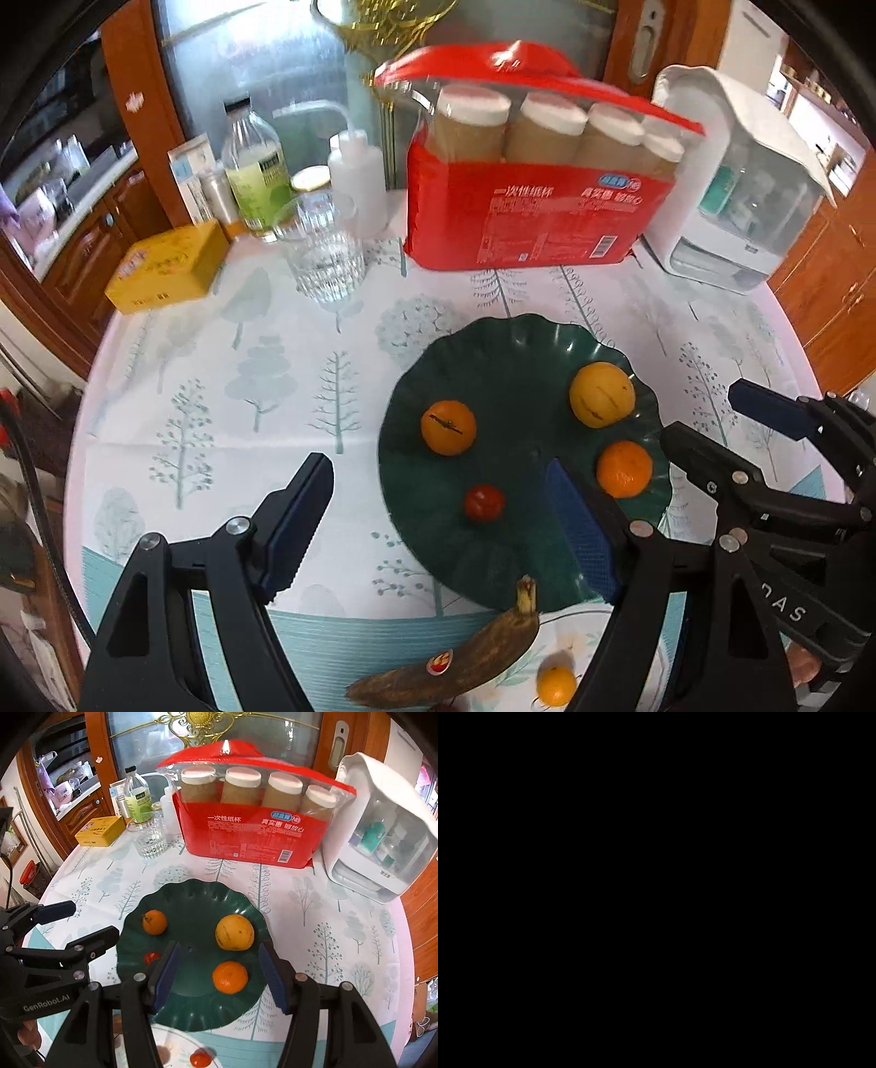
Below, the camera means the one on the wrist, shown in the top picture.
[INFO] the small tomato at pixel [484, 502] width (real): 1.1 in.
